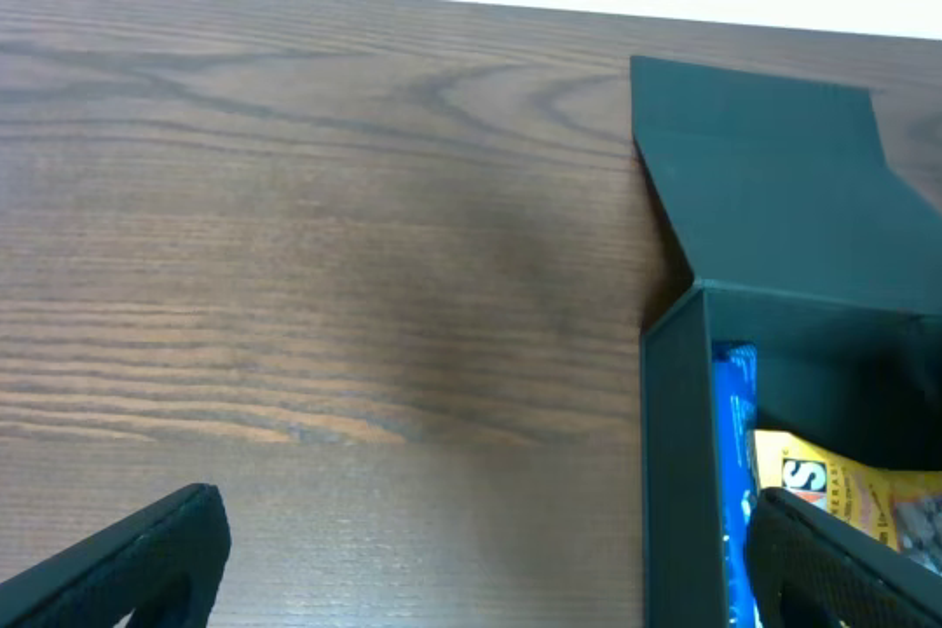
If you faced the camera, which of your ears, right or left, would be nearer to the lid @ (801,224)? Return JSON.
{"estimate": "left"}
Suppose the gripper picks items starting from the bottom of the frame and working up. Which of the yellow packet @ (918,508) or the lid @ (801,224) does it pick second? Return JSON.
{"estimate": "the lid"}
